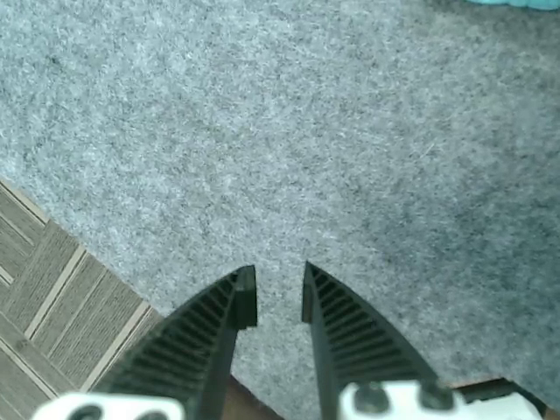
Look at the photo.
Seen from the camera, the spot at (467, 297) lies at a depth of 17.0 cm.
The spot at (539, 248) lies at roughly 16.0 cm from the camera.
From the camera's viewpoint, the closer of the spot at (121, 266) and the spot at (441, 186) is the spot at (441, 186).
Of the two, the spot at (549, 151) and the spot at (170, 260), the one nearest the camera is the spot at (549, 151).
